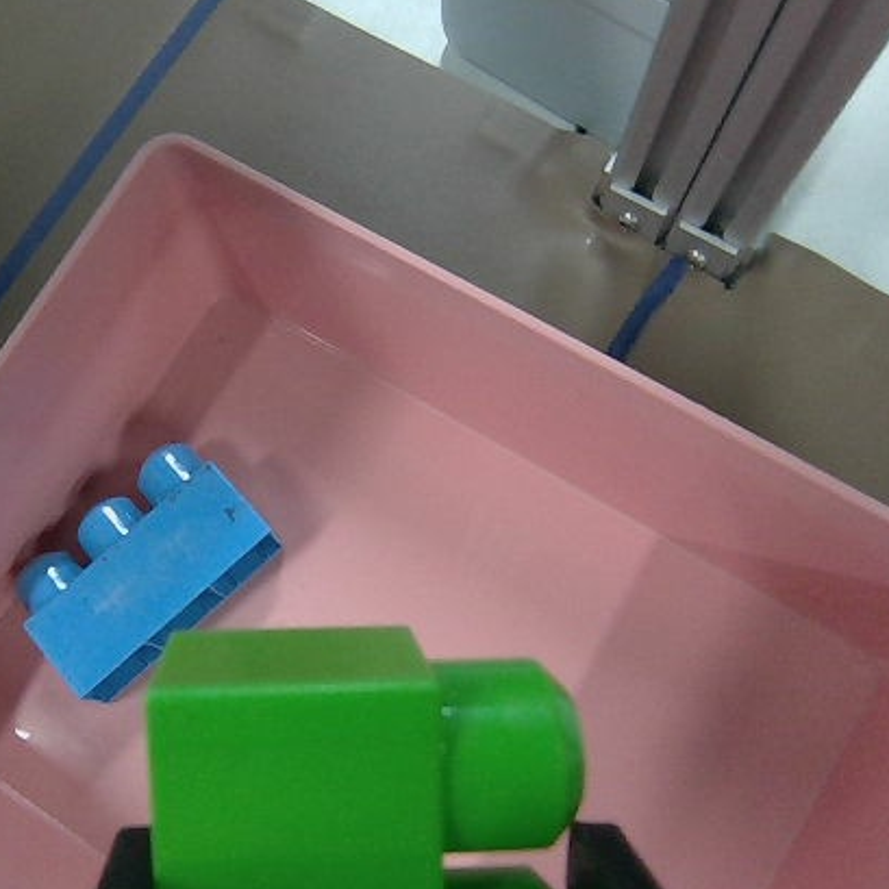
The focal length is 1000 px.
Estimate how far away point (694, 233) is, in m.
0.393
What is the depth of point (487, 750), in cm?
13.5
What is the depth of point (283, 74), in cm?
45.9
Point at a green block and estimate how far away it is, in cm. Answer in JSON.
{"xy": [322, 761], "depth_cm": 12.7}
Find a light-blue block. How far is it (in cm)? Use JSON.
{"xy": [164, 566], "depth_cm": 37.8}
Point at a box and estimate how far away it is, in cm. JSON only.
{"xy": [468, 479], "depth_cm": 40.6}
